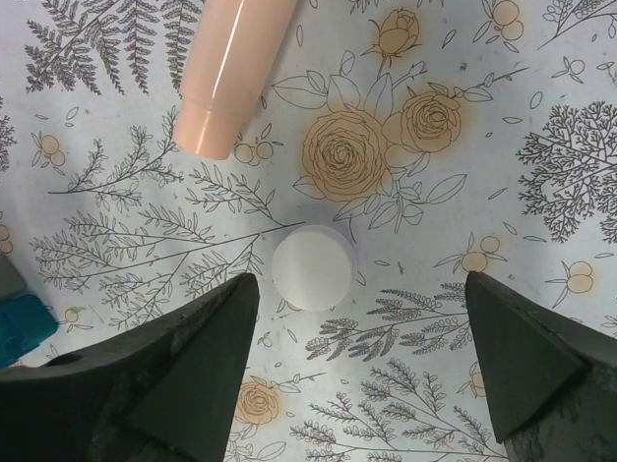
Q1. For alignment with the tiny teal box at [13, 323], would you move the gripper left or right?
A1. left

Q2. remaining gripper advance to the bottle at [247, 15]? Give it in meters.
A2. 0.083 m

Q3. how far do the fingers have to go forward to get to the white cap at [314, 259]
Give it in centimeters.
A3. 3.3 cm

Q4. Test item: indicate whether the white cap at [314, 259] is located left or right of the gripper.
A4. left

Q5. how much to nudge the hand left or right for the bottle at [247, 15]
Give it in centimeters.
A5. left 4.3 cm

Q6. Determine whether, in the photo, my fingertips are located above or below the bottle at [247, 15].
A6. below

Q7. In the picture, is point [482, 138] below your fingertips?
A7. no

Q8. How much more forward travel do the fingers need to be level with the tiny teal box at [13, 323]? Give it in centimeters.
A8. 2.1 cm

